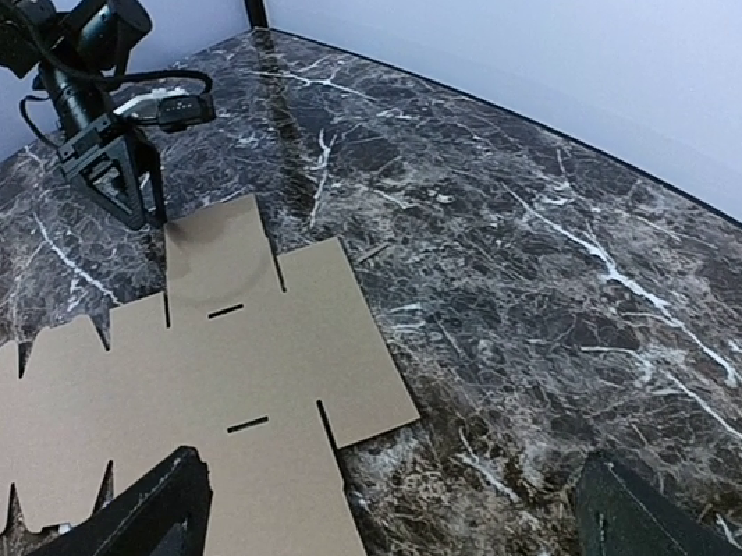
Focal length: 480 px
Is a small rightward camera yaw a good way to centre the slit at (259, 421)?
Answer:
no
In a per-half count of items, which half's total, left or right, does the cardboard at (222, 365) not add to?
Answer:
right
